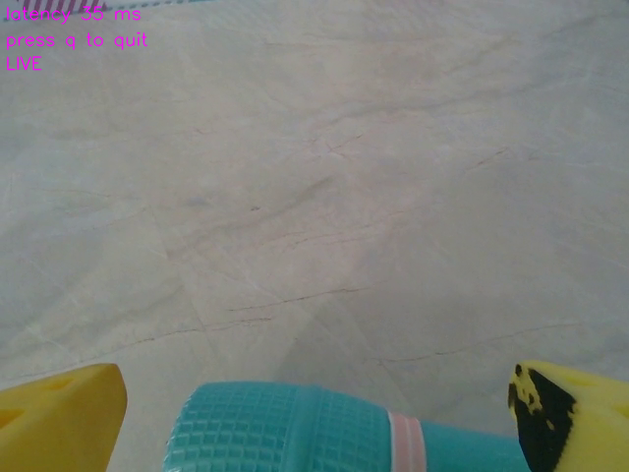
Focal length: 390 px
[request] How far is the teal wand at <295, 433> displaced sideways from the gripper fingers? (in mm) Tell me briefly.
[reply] Around 5 mm to the left.
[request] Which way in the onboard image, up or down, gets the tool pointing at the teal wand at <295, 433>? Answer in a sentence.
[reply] It has to go down to point at the teal wand at <295, 433>.
